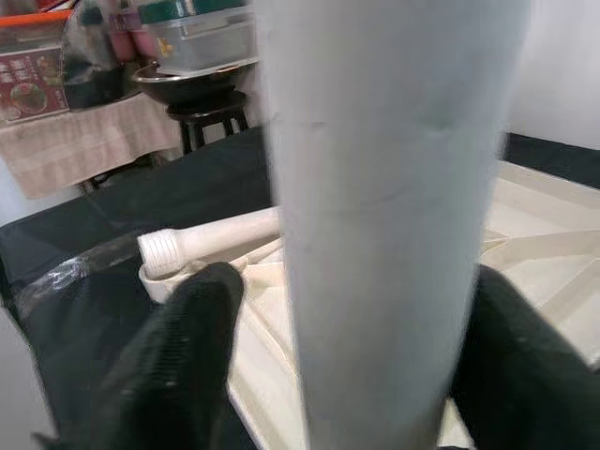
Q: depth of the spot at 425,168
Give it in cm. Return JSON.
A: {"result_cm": 4.9}
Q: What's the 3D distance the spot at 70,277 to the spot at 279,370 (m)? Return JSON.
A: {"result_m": 0.320}
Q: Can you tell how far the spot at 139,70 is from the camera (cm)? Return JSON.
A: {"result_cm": 110.4}
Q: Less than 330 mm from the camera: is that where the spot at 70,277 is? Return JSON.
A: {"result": false}
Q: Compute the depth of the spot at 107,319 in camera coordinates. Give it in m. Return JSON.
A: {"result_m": 0.407}
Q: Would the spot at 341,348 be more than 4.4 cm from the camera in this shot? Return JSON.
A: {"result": true}
